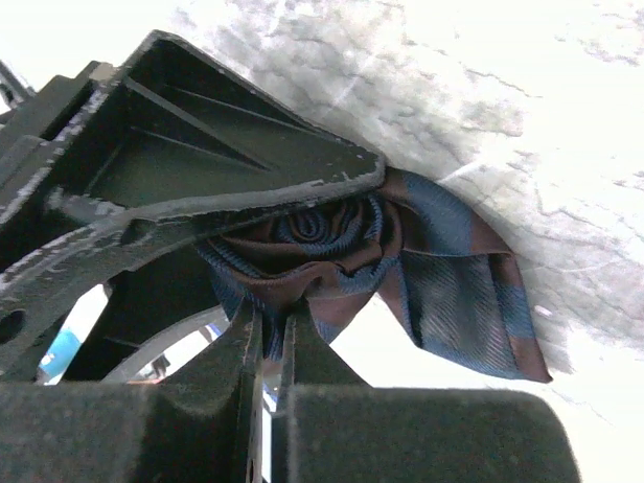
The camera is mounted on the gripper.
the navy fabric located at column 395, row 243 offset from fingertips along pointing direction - 12 millimetres.
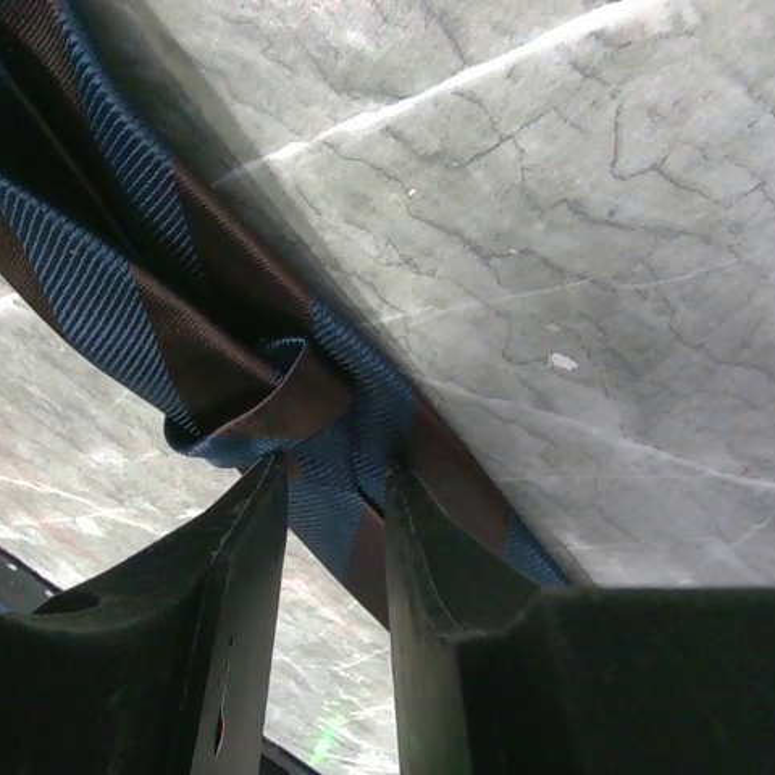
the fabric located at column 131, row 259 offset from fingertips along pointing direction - 17 millimetres.
